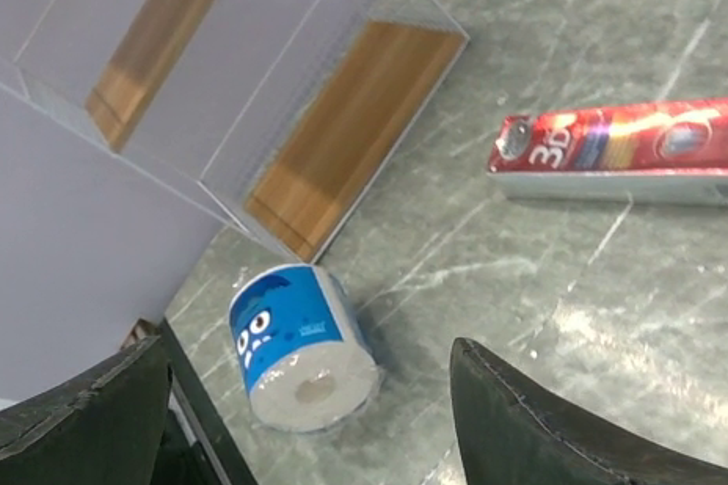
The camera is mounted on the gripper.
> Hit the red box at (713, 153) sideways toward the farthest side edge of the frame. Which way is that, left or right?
left
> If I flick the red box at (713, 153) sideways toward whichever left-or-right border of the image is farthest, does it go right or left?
left
